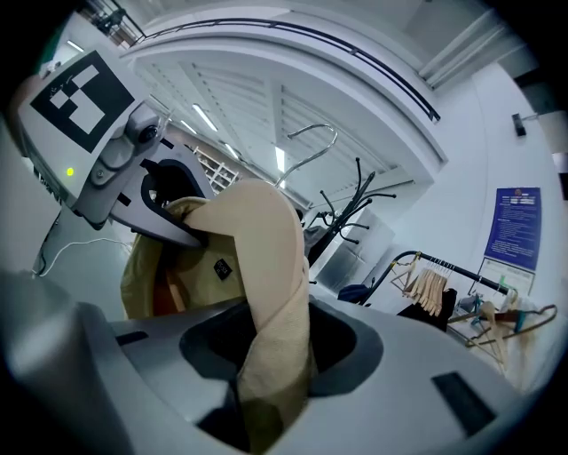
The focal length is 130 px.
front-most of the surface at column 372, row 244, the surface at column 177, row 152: The surface at column 177, row 152
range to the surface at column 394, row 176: 131 centimetres
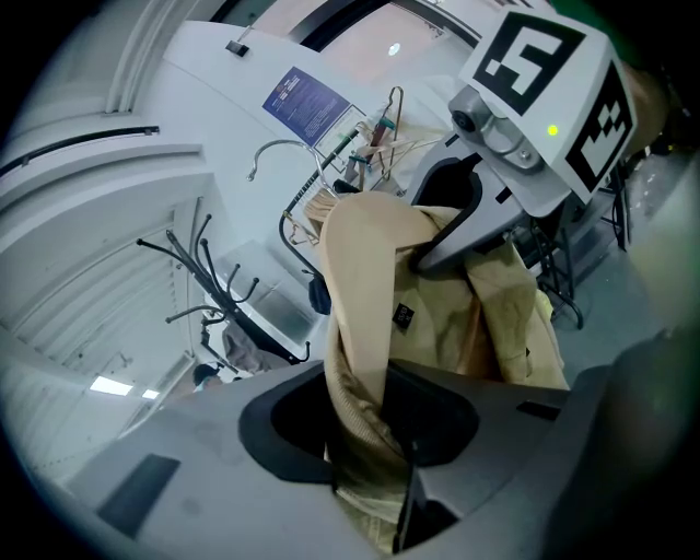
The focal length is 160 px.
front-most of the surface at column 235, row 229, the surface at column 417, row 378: The surface at column 417, row 378
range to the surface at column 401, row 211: 13 centimetres
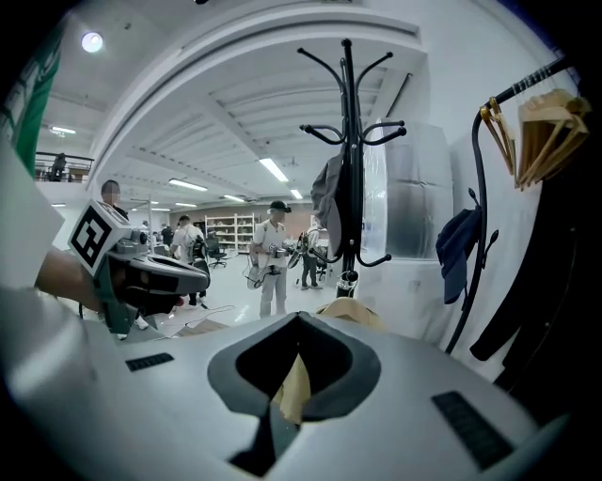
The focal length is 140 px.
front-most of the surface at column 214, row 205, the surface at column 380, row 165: The surface at column 380, row 165
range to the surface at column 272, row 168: 240 centimetres
